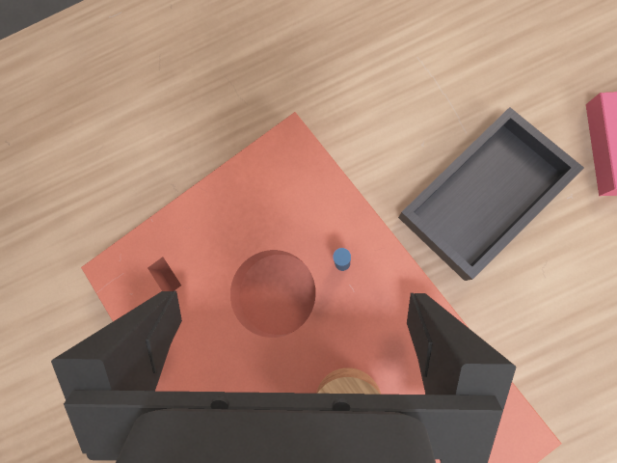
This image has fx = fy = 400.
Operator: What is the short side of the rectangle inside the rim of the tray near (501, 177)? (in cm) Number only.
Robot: 4
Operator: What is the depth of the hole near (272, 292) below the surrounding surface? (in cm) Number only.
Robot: 2
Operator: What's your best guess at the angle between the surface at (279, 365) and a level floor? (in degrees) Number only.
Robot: 0
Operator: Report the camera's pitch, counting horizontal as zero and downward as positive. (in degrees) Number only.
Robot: 78
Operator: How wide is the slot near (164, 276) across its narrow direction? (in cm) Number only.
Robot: 1
